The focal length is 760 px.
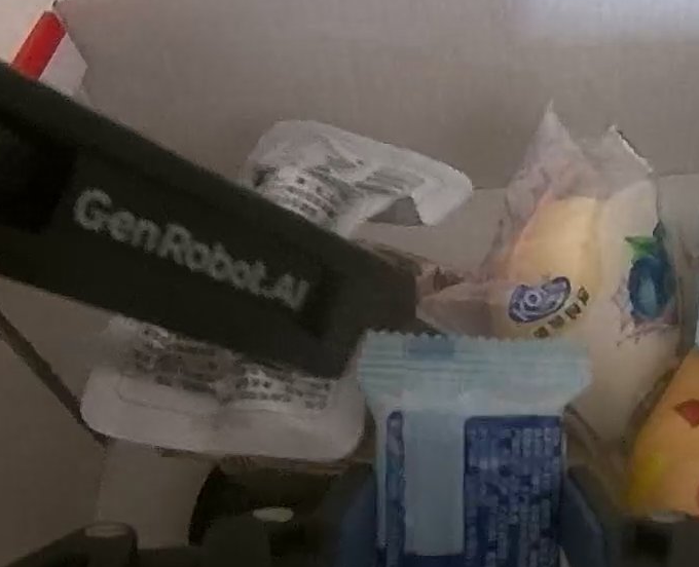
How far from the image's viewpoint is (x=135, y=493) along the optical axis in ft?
0.772

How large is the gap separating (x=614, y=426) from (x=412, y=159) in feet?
0.298

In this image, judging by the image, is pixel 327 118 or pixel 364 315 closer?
pixel 364 315

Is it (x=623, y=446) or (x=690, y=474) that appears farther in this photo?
(x=623, y=446)

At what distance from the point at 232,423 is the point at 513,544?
0.069 metres

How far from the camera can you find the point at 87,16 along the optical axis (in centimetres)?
23.5

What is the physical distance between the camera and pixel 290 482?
0.194 meters

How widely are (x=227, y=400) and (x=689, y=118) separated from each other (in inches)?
7.41

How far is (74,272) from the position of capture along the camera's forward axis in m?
0.077

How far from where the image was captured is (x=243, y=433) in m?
0.168

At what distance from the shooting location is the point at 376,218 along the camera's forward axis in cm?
19.6

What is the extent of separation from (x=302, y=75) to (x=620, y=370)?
143 mm

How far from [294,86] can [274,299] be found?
17.5cm

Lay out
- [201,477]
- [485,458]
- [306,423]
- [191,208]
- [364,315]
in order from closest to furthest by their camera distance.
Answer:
[191,208] → [364,315] → [485,458] → [306,423] → [201,477]

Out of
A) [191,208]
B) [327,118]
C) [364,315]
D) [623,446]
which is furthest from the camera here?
[327,118]

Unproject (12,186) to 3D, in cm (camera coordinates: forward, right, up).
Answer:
(7.3, -3.5, 1.0)

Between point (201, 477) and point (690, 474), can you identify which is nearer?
point (690, 474)

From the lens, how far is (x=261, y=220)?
0.291ft

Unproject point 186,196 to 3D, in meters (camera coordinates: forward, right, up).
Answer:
(0.081, -0.018, 0.009)

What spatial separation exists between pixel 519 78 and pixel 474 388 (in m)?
0.140

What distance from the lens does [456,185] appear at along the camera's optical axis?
0.679ft

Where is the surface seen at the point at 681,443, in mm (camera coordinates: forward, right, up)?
(161, 75, -37)

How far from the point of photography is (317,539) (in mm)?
102
